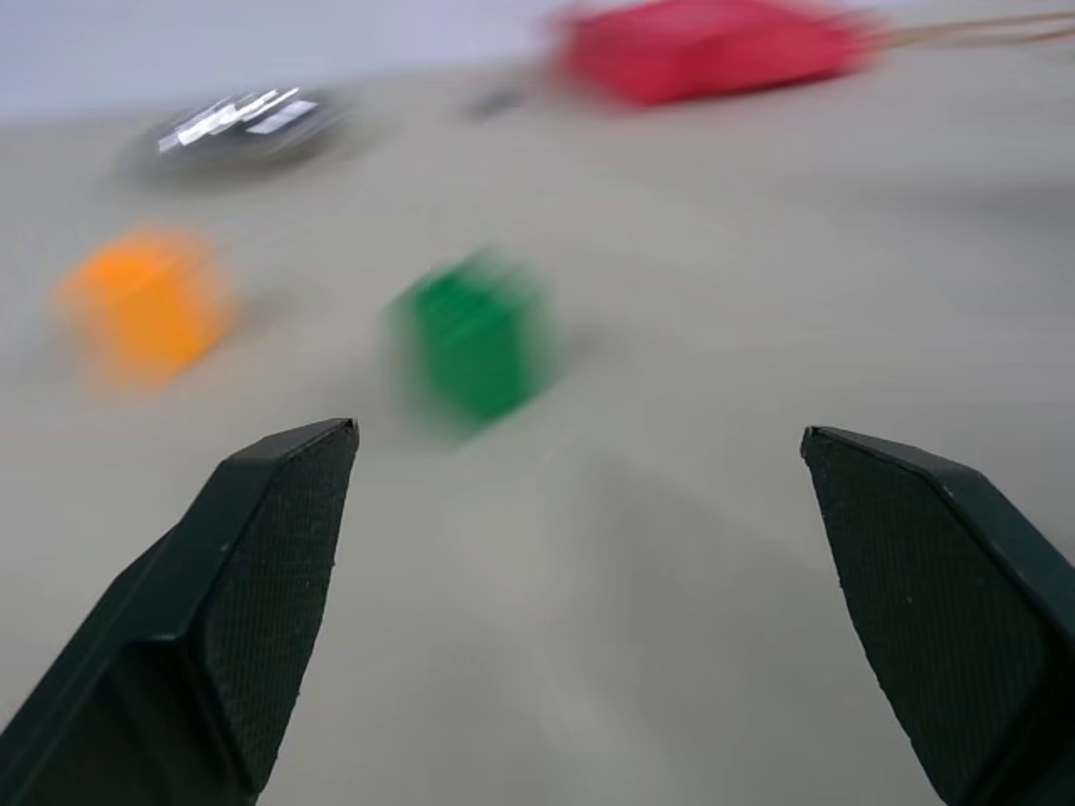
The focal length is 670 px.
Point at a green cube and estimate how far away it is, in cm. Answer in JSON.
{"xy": [472, 334], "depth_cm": 18.8}
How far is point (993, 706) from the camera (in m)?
0.06
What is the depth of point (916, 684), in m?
0.07
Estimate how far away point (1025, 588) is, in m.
0.06
